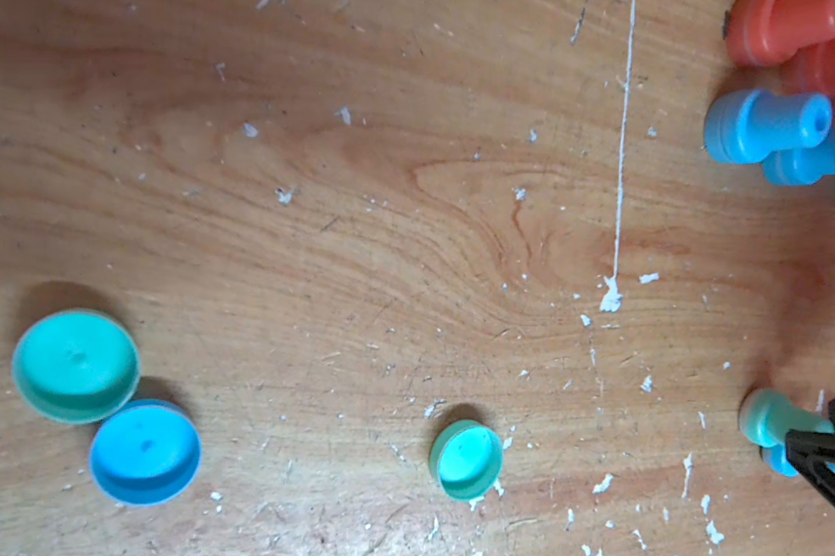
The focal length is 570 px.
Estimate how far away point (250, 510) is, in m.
0.176
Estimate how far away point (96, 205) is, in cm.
14.1
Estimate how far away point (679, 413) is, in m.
0.259
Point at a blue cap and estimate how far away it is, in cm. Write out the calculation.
Position in the image: (146, 444)
Edges: (114, 415), (177, 494)
Size in pixels = √((177 - 114)² + (494 - 415)²) = 101 px
True size ≈ 2.7 cm
Distance from the camera = focal length · true size / size in pixels = 570 · 2.7 / 101 = 15.2 cm
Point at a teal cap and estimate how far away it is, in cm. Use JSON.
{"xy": [78, 353], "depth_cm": 14.4}
